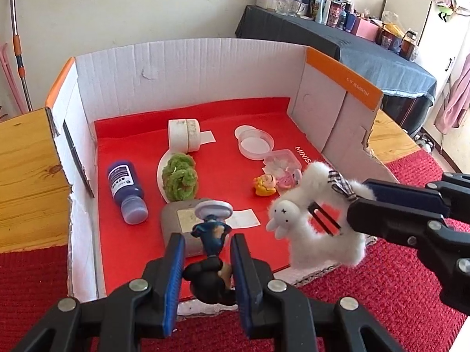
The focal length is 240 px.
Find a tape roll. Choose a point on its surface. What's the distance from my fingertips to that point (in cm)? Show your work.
Where the fingertips would meet: pixel (206, 242), depth ≈ 13.1 cm
Tape roll: pixel (192, 124), depth ≈ 23.9 cm
Forward = object depth − fingertip depth = 23.9 − 13.1 = 10.8 cm
Right of the fingertips ≈ -1.5 cm
Down from the fingertips ≈ -9.1 cm
Total distance = √(forward² + right² + down²) = √(10.8² + (-1.5)² + (-9.1)²) = 14.2 cm
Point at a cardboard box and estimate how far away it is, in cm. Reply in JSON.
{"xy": [334, 104], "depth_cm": 24.3}
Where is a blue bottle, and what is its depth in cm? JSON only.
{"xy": [127, 191], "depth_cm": 19.1}
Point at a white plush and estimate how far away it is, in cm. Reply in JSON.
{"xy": [312, 248], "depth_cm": 11.3}
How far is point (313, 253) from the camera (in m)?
0.113
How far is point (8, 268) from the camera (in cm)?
15.2
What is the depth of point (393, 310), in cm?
14.7
